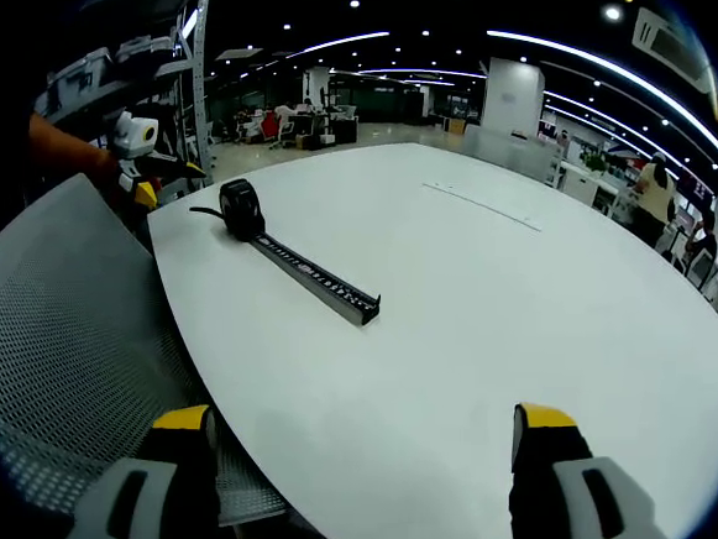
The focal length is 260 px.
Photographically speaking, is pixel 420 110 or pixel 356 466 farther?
pixel 420 110

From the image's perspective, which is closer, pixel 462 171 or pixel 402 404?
pixel 402 404

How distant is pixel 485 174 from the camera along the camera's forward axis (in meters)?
0.783

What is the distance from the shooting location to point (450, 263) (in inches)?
13.13

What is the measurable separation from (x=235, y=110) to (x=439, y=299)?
23.325 ft

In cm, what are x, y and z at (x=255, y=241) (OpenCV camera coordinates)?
(-15.0, -4.2, 35.6)

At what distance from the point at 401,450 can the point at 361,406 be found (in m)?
0.047

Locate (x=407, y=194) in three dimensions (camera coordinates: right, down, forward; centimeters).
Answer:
(10.2, -16.2, 54.0)

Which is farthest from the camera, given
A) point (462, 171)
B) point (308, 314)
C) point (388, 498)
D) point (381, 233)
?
point (462, 171)

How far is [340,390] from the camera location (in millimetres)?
190

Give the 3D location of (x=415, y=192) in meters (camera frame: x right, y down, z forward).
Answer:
(0.126, -0.174, 0.557)

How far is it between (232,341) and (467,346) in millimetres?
224

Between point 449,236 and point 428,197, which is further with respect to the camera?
point 428,197

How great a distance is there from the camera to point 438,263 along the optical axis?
33.3 cm

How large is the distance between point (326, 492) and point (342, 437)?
0.045m

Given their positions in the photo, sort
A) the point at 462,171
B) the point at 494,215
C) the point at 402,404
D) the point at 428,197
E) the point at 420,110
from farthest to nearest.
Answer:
the point at 420,110 → the point at 462,171 → the point at 428,197 → the point at 494,215 → the point at 402,404

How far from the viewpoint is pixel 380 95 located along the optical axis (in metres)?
5.611

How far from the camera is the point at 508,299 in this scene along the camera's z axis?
27.9 centimetres

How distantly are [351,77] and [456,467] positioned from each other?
23.386 ft

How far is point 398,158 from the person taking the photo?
2.758 ft

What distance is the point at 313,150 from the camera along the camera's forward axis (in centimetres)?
457.3

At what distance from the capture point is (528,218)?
50.3 centimetres

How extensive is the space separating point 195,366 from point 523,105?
6.622 metres
